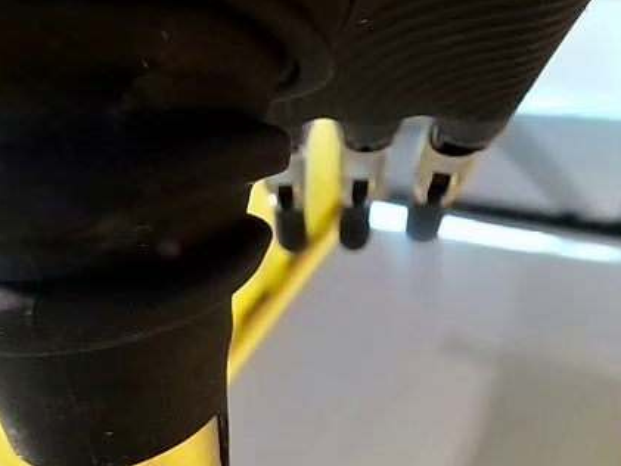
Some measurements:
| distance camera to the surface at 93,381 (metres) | 0.062 |
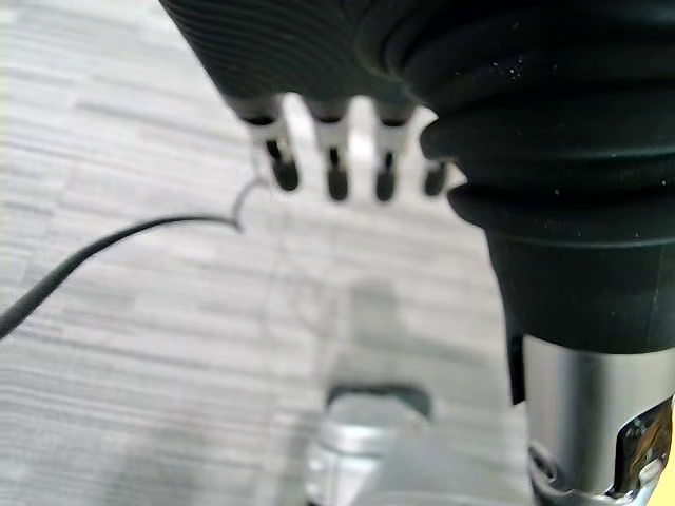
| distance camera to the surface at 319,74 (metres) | 0.077 |
